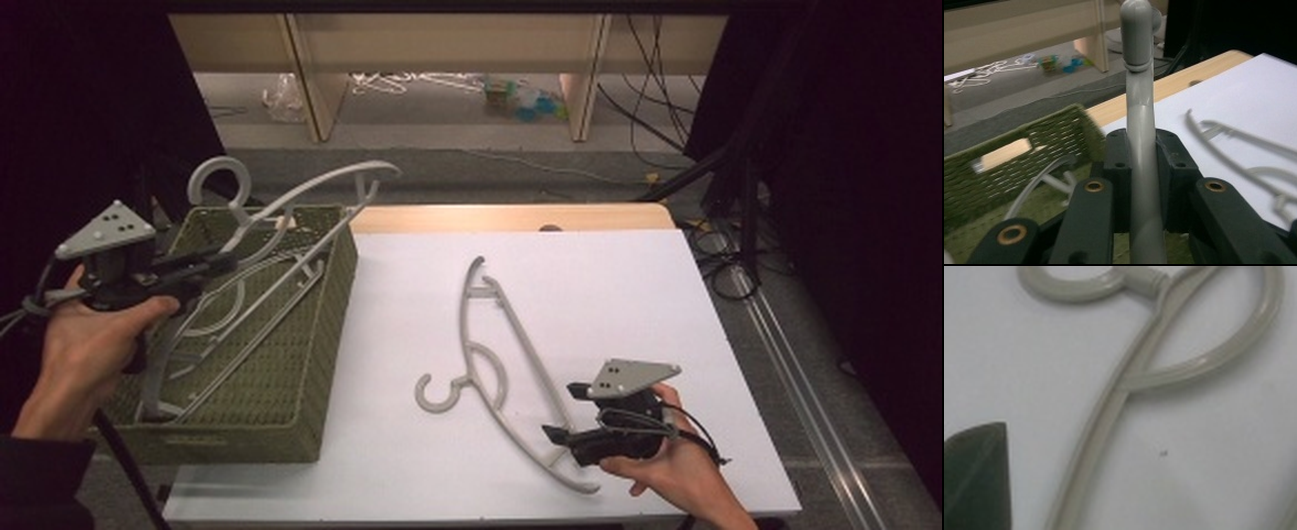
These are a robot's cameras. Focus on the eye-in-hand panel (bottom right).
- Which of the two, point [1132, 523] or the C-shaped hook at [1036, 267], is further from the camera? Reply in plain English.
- For point [1132, 523] versus the C-shaped hook at [1036, 267], the deeper object is the C-shaped hook at [1036, 267].
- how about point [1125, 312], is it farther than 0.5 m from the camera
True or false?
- false
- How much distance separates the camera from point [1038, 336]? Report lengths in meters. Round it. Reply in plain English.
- The camera is separated from point [1038, 336] by 0.24 m.
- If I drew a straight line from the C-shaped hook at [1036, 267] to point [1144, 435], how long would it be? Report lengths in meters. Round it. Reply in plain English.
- The actual distance between the C-shaped hook at [1036, 267] and point [1144, 435] is close to 0.11 m.
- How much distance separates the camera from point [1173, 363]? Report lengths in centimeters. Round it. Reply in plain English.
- The distance between the lens and point [1173, 363] is 23 cm.
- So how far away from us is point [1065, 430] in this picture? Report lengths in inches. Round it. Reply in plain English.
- Point [1065, 430] sits 8 in from the camera.
